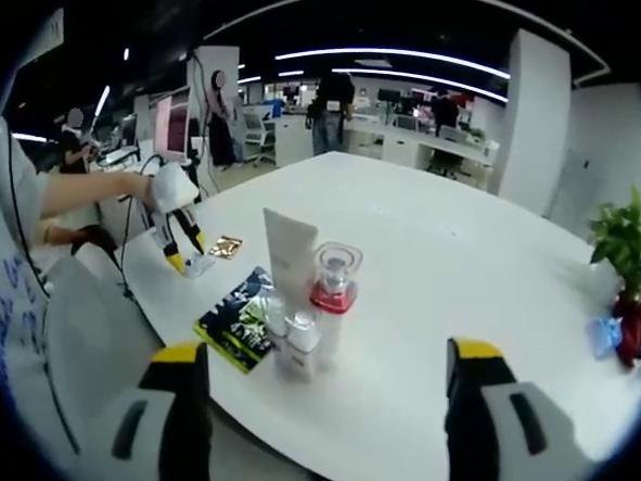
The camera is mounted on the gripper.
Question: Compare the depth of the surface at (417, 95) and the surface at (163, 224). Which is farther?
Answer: Between the surface at (163, 224) and the surface at (417, 95), the one that lies farther from the camera is the surface at (417, 95).

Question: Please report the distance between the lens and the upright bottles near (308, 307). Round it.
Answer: From where the picture was taken, the upright bottles near (308, 307) is about 20 cm away.

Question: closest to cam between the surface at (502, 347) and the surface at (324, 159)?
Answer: In the depth comparison of the surface at (502, 347) and the surface at (324, 159), the closer one is the surface at (502, 347).

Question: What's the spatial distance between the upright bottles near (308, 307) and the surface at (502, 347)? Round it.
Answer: The distance separating the upright bottles near (308, 307) and the surface at (502, 347) is roughly 33 cm.

